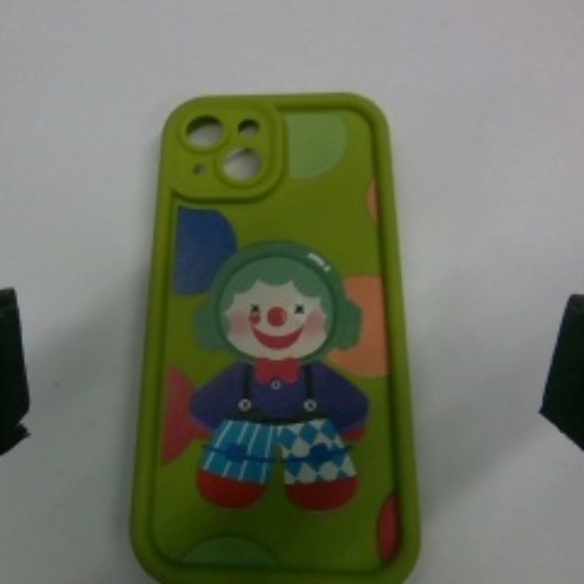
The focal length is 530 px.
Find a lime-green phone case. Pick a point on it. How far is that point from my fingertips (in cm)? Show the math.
Where the fingertips would meet: pixel (281, 328), depth ≈ 11.4 cm
Lime-green phone case: pixel (276, 502), depth ≈ 13.8 cm
Ahead = object depth - fingertip depth = 13.8 - 11.4 = 2.4 cm
Right of the fingertips ≈ 0.1 cm
Down from the fingertips ≈ 4.7 cm
Distance = sqrt(ahead^2 + right^2 + down^2) = sqrt(2.4^2 + 0.1^2 + 4.7^2) = 5.3 cm
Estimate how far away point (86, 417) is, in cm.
16.1
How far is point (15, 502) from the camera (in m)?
0.154
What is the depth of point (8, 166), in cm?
19.3
